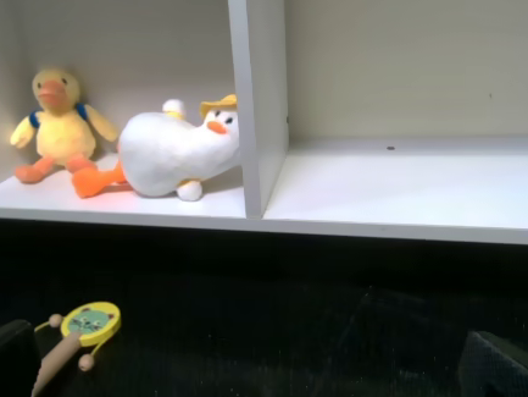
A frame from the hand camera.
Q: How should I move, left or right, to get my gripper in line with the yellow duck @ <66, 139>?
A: The answer is left.
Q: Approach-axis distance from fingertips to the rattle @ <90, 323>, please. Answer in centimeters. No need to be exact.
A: Something like 18 cm.
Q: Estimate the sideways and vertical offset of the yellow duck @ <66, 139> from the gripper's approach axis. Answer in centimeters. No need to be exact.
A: The alignment correction needed for the yellow duck @ <66, 139> in the gripper's frame is 19 cm left and 7 cm down.
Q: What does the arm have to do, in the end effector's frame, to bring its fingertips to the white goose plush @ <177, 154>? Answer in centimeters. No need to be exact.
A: Go 5 cm left, 5 cm down and 25 cm forward.
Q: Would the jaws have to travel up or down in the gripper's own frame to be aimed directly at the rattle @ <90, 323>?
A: In the gripper's frame, the vertical direction toward the rattle @ <90, 323> is down.
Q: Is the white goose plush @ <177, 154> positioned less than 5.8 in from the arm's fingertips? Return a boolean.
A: False
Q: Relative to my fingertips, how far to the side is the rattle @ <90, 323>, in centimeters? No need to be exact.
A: 12 cm left, roughly.
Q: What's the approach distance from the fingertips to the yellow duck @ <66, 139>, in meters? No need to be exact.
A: About 0.35 m, forward only.
